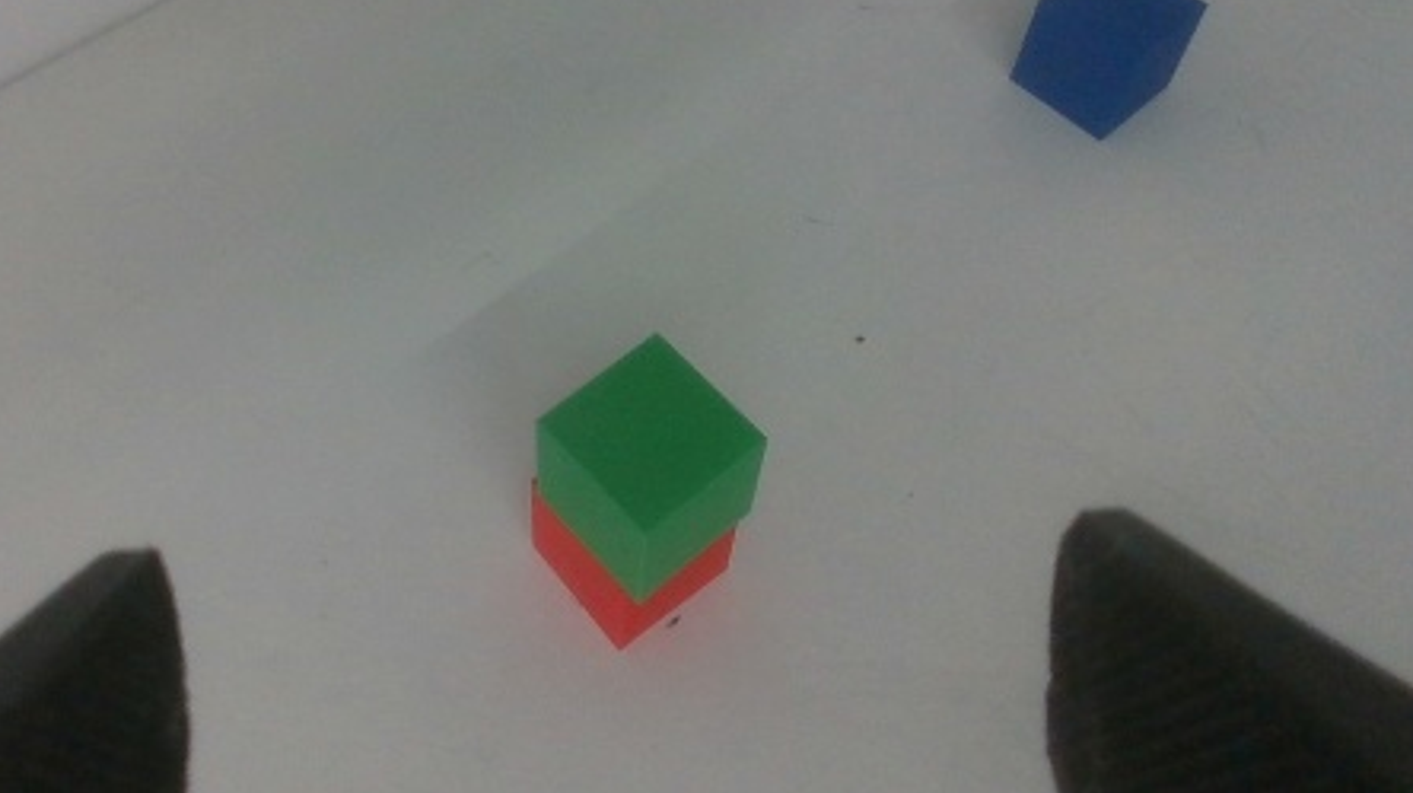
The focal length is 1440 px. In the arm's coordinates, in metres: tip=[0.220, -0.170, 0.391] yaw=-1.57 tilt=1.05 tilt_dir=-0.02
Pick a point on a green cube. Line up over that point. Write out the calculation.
Green cube: at (650, 447)
Going straight down, the gripper lands: below the picture
Gap right in the picture ≈ 0.023 m
Gap up in the picture ≈ 0.177 m
Picture right, in the arm's axes = (cos(yaw), sin(yaw)) = (cos(-1.57), sin(-1.57)) = (0.001, -1.000)
Picture up, in the arm's axes = (-sin(yaw), cos(yaw)) = (1.000, 0.001)
Move = gap right · picture right + gap up · picture up = 0.023 · (0.001, -1.000) + 0.177 · (1.000, 0.001) = (0.177, -0.023) m
New position = tip + move = (0.220, -0.170) + (0.177, -0.023) = (0.397, -0.193) m
Distance to move = √(0.177² + (-0.023)²) = 0.178 m
Already lined up (within 0.02 m)? 0.178 ≥ 0.02, so no
